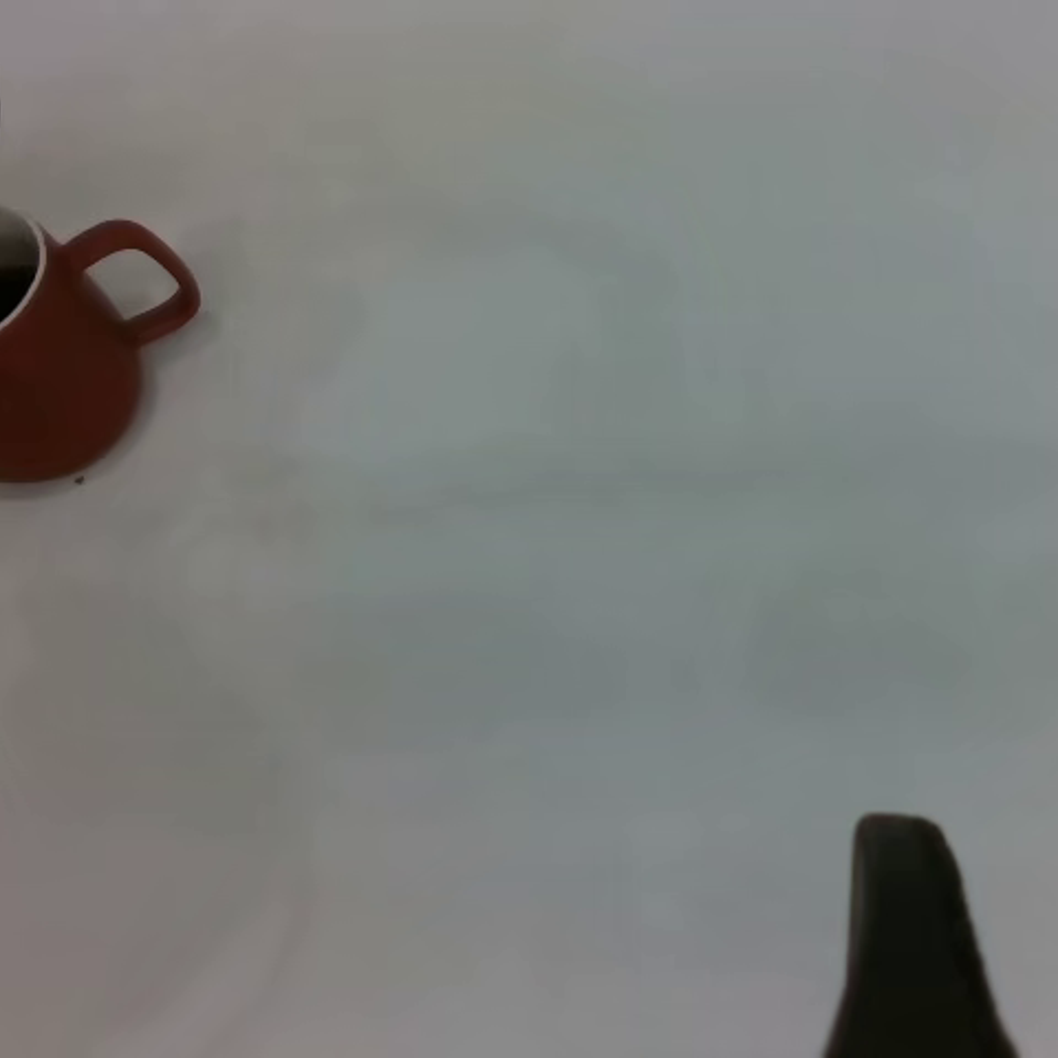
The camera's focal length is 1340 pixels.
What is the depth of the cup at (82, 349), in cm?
55.7
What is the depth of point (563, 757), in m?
0.51
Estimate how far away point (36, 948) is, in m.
0.48
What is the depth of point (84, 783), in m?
0.51
